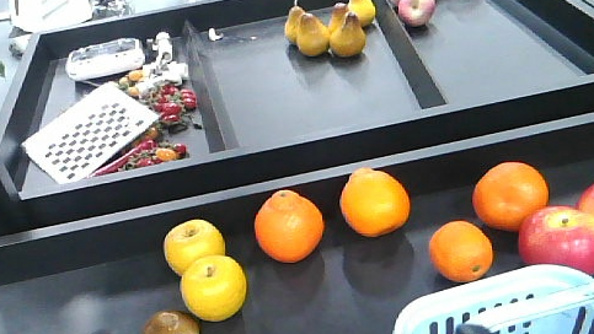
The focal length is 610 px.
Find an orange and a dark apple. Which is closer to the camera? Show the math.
Orange: at (512, 192), depth: about 77.0 cm
Dark apple: at (557, 235), depth: about 69.2 cm
Depths: 69.2 < 77.0
Closer to the camera: dark apple
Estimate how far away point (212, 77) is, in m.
1.268
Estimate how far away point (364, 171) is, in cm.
83.0
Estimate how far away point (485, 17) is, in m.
1.347
